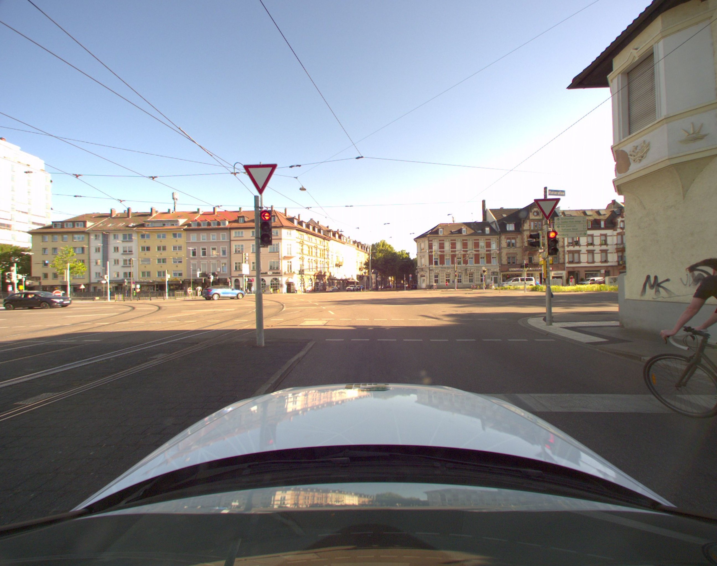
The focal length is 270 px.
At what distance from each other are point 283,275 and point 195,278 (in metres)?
18.2

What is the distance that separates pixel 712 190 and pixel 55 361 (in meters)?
13.7

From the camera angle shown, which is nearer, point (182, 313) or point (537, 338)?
point (537, 338)

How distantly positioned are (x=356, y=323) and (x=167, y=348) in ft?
18.1

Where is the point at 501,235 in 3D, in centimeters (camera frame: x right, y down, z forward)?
(2908, -970, 5670)

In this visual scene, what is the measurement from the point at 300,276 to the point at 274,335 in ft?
181

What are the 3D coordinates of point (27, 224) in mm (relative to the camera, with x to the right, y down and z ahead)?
(-97383, -16193, 77846)

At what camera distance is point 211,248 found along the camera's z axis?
192ft

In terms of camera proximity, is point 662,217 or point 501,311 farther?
point 501,311

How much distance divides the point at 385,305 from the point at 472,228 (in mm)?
50344

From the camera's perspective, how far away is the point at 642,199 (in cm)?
698

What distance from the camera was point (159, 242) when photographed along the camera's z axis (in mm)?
58483

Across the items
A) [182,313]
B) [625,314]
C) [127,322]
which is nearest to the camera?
[625,314]

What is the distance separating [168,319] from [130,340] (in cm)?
489

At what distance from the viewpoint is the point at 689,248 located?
6.06 m

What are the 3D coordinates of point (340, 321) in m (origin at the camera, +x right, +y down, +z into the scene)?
(-0.86, 1.49, 9.98)

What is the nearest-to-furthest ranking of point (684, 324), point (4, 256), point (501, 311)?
point (684, 324)
point (501, 311)
point (4, 256)

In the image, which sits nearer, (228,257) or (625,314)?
(625,314)

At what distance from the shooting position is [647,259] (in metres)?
6.97

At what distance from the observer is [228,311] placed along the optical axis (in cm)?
1532

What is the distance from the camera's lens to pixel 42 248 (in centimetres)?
5896

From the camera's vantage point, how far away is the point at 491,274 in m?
57.3

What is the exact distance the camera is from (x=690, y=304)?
283 cm
